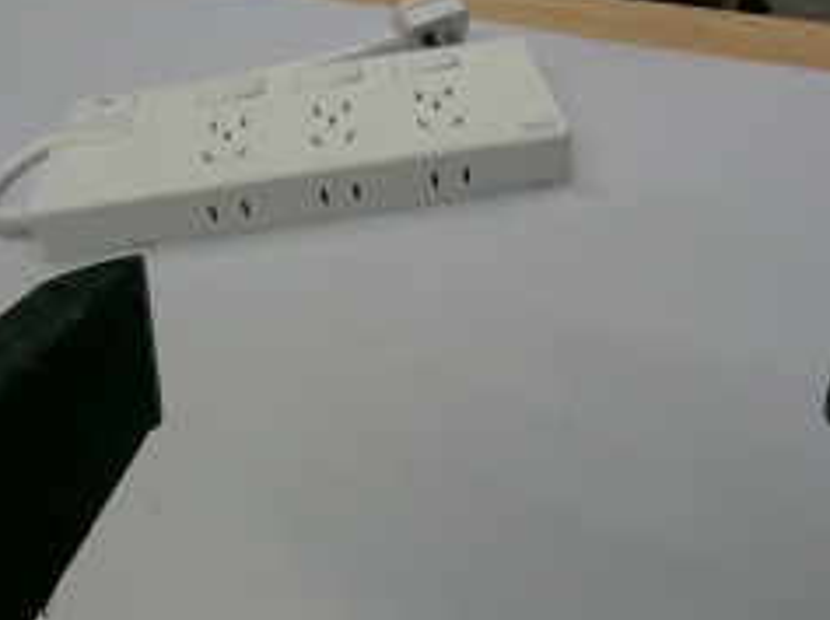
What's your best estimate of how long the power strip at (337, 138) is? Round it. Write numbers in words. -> Twenty-one centimetres.
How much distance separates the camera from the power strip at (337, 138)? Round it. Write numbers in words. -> Thirty-one centimetres.
